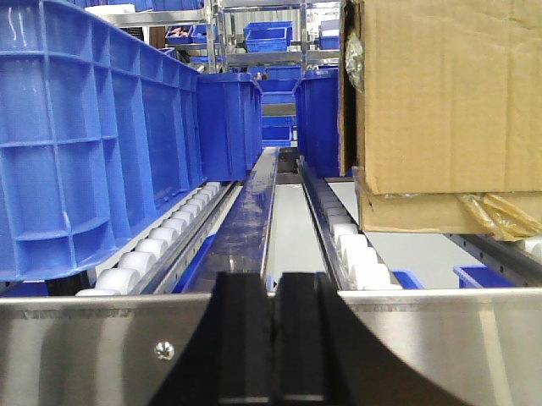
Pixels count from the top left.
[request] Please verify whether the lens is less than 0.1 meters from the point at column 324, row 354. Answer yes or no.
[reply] yes
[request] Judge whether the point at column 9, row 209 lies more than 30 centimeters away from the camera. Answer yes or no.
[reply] no
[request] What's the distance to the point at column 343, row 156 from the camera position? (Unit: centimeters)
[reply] It's about 38.2 centimeters away.
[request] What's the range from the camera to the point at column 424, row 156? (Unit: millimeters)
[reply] The point at column 424, row 156 sits about 348 millimeters away.
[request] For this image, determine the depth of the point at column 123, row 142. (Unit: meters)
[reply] Depth: 0.342 meters.
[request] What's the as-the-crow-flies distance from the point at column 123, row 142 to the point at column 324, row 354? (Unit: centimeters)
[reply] Just about 29.9 centimeters.
